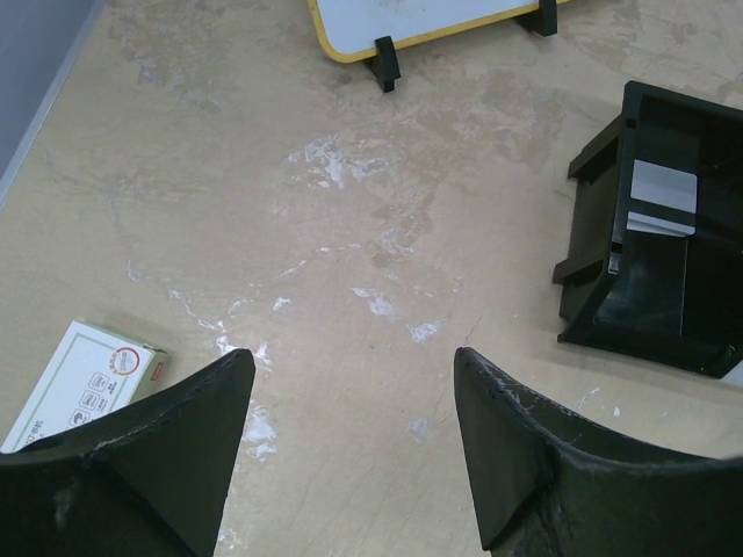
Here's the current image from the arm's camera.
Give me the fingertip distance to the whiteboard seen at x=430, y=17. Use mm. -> 314 millimeters
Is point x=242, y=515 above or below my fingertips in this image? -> below
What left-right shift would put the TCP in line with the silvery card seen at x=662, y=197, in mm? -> right 242 millimeters
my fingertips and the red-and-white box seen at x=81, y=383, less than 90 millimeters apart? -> no
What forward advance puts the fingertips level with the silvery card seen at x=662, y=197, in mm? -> 213 millimeters
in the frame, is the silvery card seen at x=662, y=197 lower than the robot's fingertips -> no
